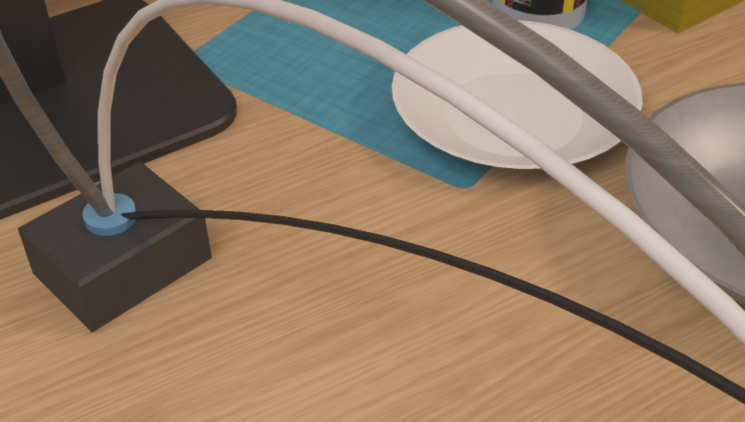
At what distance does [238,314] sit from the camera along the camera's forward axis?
1.725 feet

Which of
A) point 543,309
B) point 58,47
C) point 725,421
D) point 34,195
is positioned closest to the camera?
point 725,421

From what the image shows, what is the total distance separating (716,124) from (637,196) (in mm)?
97

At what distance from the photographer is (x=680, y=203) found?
1.866ft

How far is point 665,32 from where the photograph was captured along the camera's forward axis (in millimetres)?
704

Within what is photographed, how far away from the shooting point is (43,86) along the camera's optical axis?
2.128ft

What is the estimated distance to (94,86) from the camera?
652mm

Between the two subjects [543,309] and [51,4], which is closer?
[543,309]

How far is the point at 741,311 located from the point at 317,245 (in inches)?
13.73

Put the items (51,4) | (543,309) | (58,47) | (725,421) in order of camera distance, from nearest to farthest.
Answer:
(725,421) < (543,309) < (58,47) < (51,4)

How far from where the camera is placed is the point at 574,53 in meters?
0.660

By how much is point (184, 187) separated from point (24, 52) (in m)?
0.134

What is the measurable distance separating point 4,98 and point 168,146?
0.112 metres

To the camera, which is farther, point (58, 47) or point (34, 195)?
point (58, 47)

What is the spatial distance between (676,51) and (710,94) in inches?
4.05

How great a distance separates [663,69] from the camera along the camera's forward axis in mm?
674

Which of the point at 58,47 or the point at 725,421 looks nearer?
the point at 725,421

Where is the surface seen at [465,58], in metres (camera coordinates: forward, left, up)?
(0.665, -0.059, 0.097)

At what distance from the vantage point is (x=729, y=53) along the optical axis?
0.686 m

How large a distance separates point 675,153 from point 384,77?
17.35 inches

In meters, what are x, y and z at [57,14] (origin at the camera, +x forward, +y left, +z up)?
(0.732, 0.220, 0.137)

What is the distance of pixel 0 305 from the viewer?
53.2 cm

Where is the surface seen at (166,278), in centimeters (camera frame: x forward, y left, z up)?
(53.5, 10.5, -3.4)
